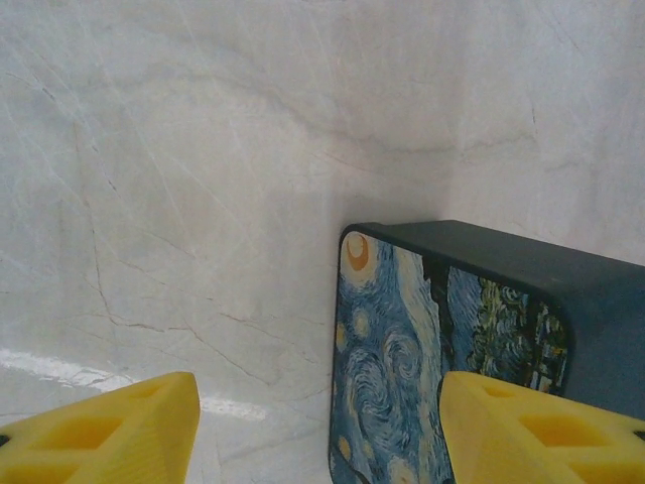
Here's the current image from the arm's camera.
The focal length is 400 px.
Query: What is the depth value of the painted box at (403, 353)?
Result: Close to 7.1 inches.
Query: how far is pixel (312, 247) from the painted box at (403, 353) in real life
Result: Just about 2.8 inches.
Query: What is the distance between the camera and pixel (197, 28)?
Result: I'd estimate 6.5 inches.
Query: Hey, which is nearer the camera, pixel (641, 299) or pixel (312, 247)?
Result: Pixel (641, 299) sits closer.
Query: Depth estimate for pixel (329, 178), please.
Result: That's 8.2 inches.
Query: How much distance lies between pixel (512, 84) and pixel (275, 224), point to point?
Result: The distance is about 7.1 inches.
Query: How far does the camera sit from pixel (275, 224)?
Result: That's 7.9 inches.
